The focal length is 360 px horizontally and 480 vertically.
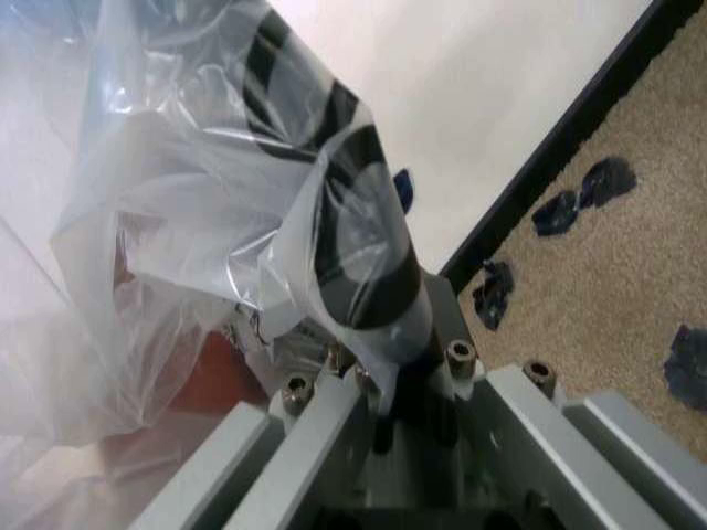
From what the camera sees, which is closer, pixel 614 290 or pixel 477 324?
pixel 614 290

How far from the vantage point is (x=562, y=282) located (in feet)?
1.460

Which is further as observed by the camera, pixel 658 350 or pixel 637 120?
pixel 637 120

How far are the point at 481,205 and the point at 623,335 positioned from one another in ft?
0.671

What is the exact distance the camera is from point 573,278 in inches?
17.11

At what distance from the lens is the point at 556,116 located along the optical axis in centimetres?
45.6

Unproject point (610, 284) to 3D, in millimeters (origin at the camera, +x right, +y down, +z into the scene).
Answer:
(291, 15, 399)

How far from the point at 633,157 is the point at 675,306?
0.482 ft

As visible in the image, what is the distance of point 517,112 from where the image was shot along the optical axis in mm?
446

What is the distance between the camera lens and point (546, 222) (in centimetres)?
48.5

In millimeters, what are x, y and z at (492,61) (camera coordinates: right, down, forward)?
(163, -177, 412)

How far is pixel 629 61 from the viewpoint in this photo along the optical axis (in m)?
0.431

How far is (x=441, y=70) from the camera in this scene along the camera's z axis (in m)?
0.409

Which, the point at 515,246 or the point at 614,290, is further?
the point at 515,246

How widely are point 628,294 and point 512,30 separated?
25.0cm

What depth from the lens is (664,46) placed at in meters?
0.427

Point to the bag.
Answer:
[199,222]

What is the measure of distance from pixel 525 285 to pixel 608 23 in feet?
0.814
